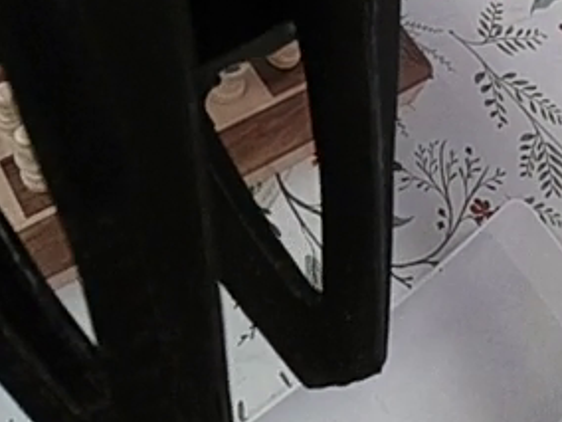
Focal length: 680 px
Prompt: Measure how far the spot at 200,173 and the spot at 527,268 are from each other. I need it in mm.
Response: Approx. 293 millimeters

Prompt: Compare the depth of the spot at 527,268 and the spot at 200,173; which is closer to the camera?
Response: The spot at 200,173

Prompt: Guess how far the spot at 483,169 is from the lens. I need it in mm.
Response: Approx. 342 millimeters

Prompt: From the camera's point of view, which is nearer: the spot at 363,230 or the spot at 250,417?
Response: The spot at 363,230

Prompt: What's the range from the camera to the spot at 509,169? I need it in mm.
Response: Approx. 345 millimeters

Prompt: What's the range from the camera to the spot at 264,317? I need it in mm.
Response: Approx. 110 millimeters

